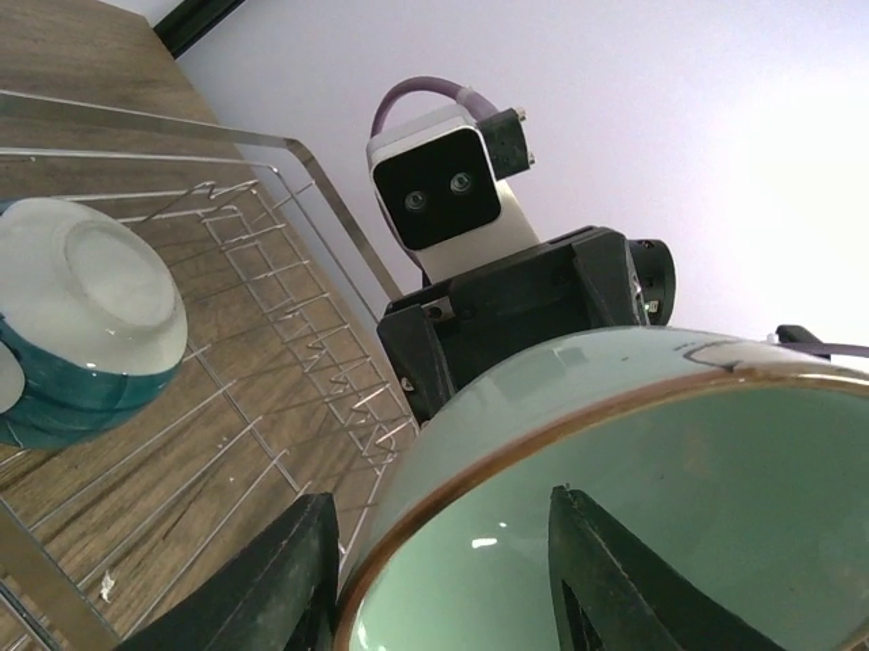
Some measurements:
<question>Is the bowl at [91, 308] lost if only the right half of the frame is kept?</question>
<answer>yes</answer>
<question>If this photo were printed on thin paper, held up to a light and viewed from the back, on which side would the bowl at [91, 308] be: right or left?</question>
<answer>right</answer>
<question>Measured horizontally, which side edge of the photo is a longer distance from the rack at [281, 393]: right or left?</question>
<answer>right</answer>
